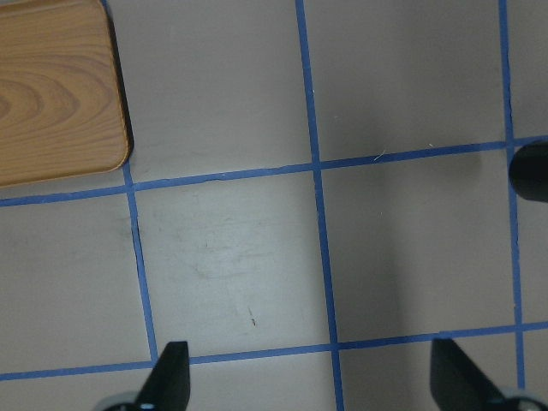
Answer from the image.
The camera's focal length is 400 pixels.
Roughly how far is the spot at pixel [124, 20] from the spot at pixel [528, 270] in the actual scene, in centimeters? Leave out the unit.
Answer:
60.0
Tell me the distance from the viewpoint to the spot at pixel [296, 58]. Measure in centimeters. Leave out the unit.
Answer:
48.9
Estimate depth: the spot at pixel [229, 276]. Measure in centimeters. Leave out the unit.
Answer:
51.9
In three-dimensional space, how far apart are the spot at pixel [361, 73] and the spot at pixel [436, 211], in centimeters? Leave out the unit.
Answer:
19.8
